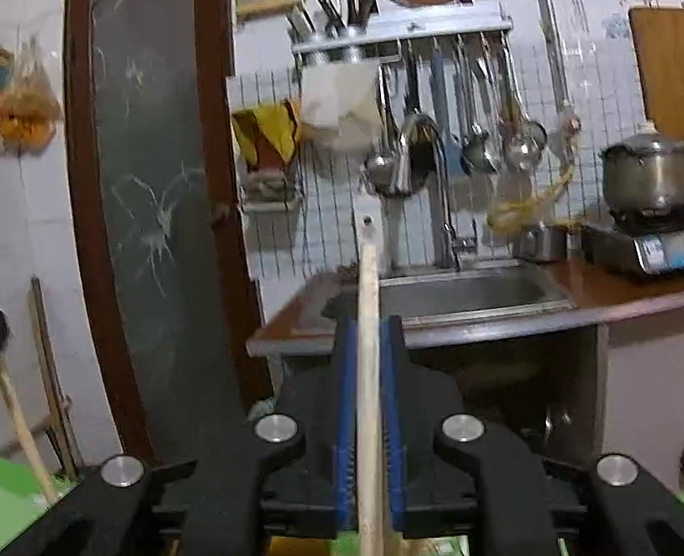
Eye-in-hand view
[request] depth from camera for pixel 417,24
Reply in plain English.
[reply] The picture puts pixel 417,24 at a depth of 118.0 centimetres.
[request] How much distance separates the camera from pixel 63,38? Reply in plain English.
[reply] Along the camera's viewing axis, pixel 63,38 is 141.3 centimetres out.
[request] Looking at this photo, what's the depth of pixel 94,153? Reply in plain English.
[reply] Pixel 94,153 is at a depth of 148.5 centimetres.
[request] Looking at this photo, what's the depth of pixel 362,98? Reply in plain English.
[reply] Looking through the camera, pixel 362,98 is about 117.8 centimetres away.
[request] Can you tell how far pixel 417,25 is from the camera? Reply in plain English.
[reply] Measured from the camera, pixel 417,25 is 117.5 centimetres away.
